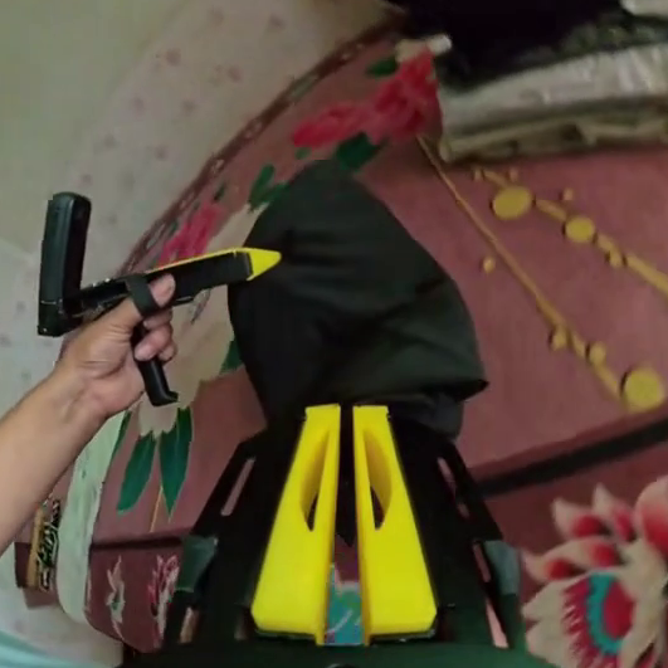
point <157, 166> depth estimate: 181.4 centimeters
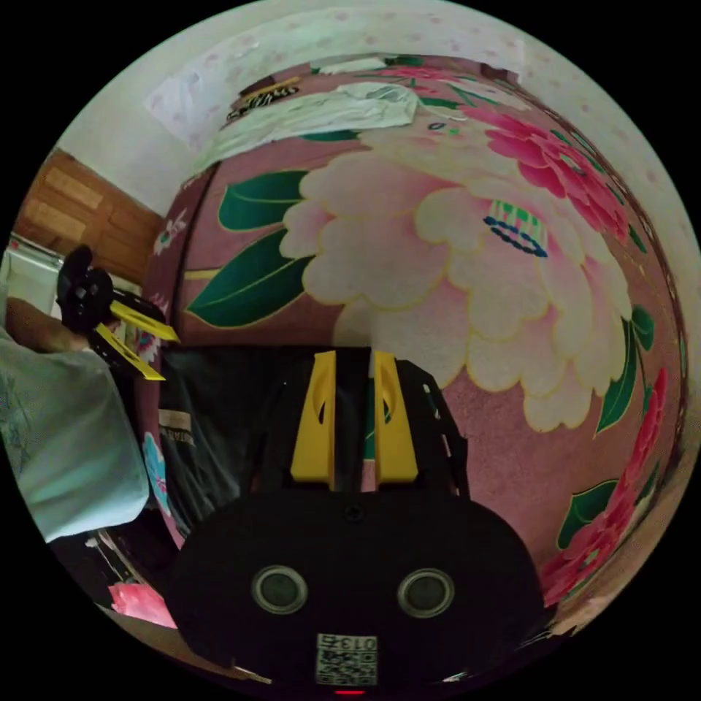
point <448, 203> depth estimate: 24.0 centimeters
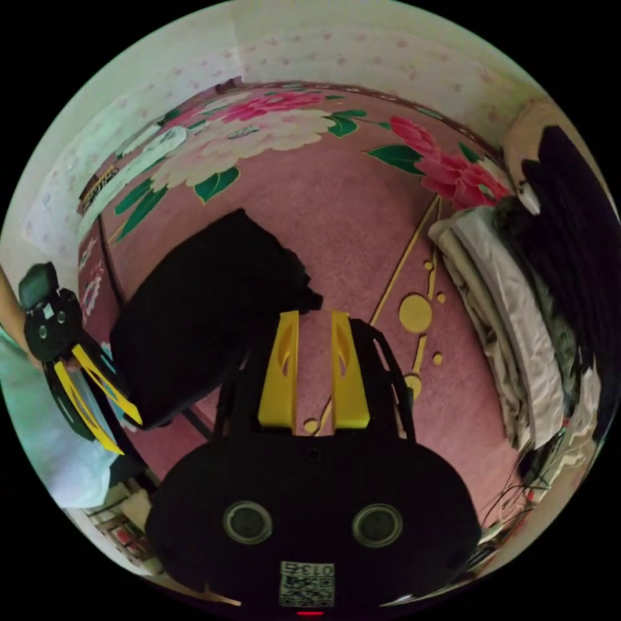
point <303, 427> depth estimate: 20.3 centimeters
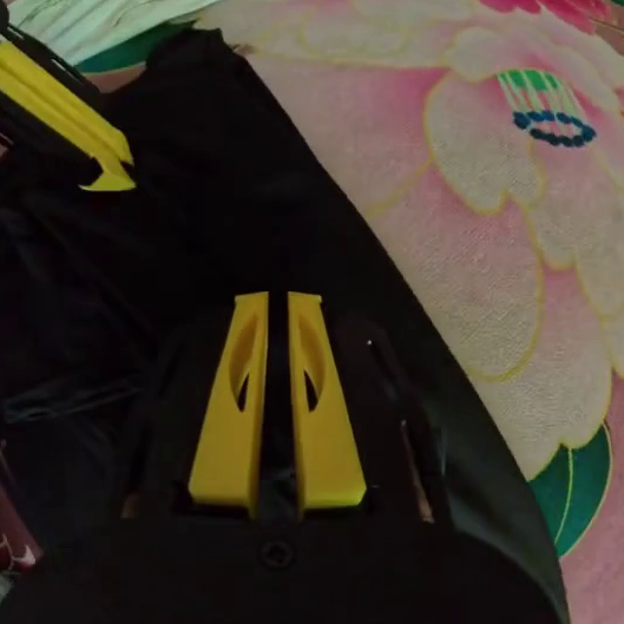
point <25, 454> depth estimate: 17.3 centimeters
